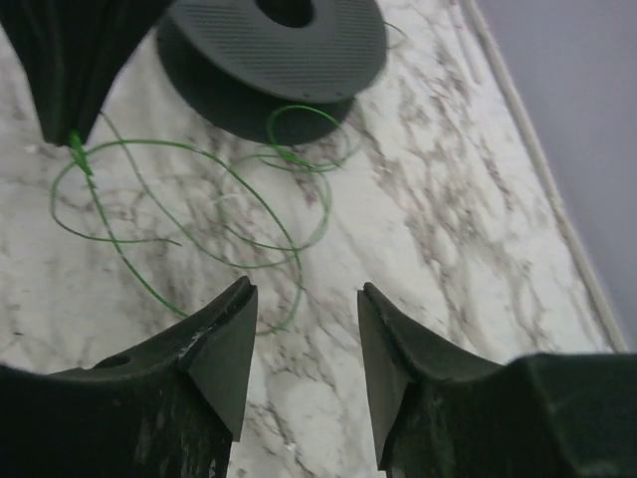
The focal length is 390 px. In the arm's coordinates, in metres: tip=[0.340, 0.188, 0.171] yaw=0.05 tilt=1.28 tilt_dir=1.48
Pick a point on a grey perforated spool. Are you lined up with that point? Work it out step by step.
Grey perforated spool: at (235, 59)
Where the gripper would land, going straight down: (222, 343)
Error right in the picture ≈ -0.023 m, after correcting for the viewing angle (in raw pixels, the point is right of the landing spot)
Error up in the picture ≈ 0.193 m
Picture right, in the arm's axes = (cos(yaw), sin(yaw)) = (cos(0.05), sin(0.05)) = (0.999, 0.050)
Picture up, in the arm's axes = (-sin(yaw), cos(yaw)) = (-0.050, 0.999)
Move = error right × picture right + error up × picture up = -0.023 × (0.999, 0.050) + 0.193 × (-0.050, 0.999) = (-0.033, 0.192) m
Goal = tip + move = (0.340, 0.188) + (-0.033, 0.192) = (0.307, 0.380) m
Length of the move = √((-0.033)² + 0.192²) = 0.195 m
Lined up (within 0.02 m)? 0.195 ≥ 0.02, so no
